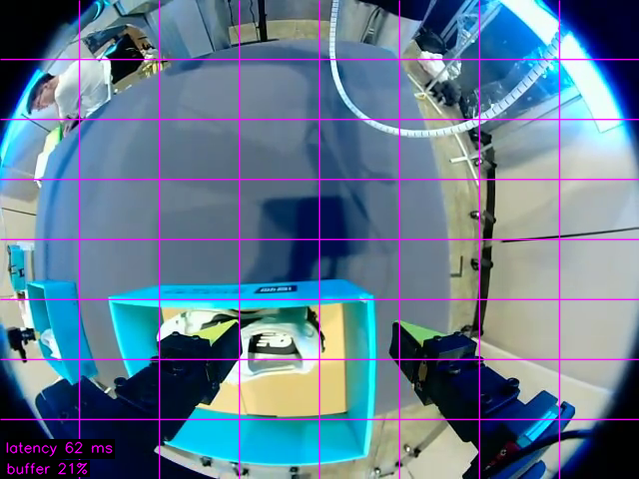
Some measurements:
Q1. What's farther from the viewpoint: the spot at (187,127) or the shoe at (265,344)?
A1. spot at (187,127)

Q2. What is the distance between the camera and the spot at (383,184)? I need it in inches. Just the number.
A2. 14.8

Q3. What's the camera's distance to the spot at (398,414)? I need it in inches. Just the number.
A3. 39.9

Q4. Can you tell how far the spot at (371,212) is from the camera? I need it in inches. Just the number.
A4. 14.6

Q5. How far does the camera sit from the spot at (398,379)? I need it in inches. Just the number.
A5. 14.0

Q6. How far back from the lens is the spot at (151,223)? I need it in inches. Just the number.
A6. 13.0

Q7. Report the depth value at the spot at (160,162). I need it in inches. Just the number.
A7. 13.3

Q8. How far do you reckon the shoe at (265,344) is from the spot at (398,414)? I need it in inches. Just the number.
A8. 54.9

